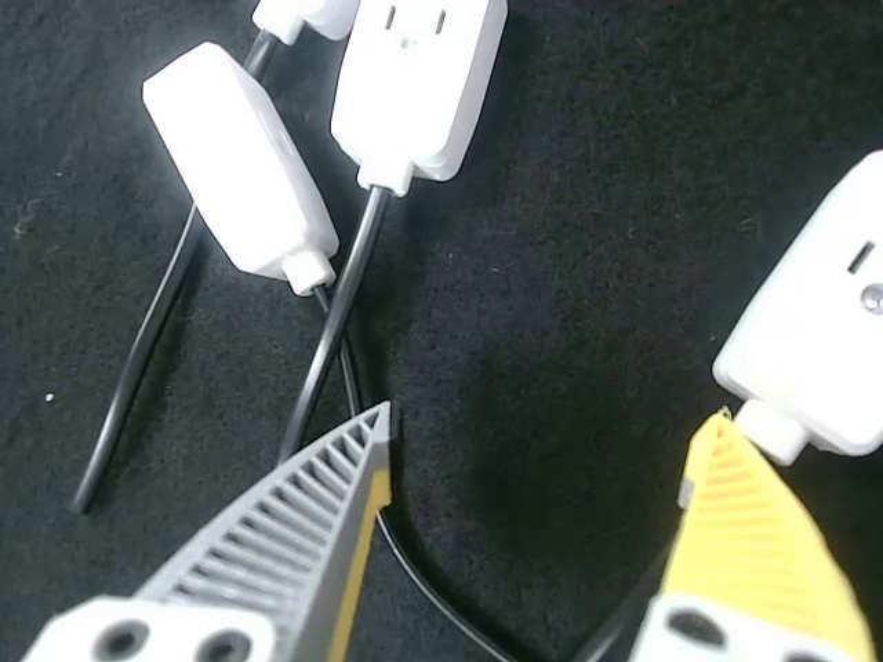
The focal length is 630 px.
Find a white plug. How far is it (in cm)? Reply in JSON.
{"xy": [418, 61], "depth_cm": 13.8}
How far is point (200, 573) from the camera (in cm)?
8.3
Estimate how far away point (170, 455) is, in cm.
16.2
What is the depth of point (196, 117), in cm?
13.9
